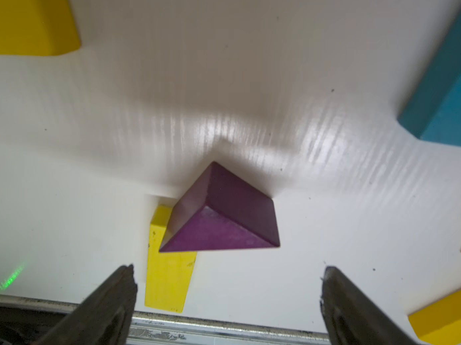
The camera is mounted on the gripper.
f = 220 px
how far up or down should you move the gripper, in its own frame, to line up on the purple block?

up 2.4 cm

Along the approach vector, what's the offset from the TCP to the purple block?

0.9 cm

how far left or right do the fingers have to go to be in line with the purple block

left 0.2 cm

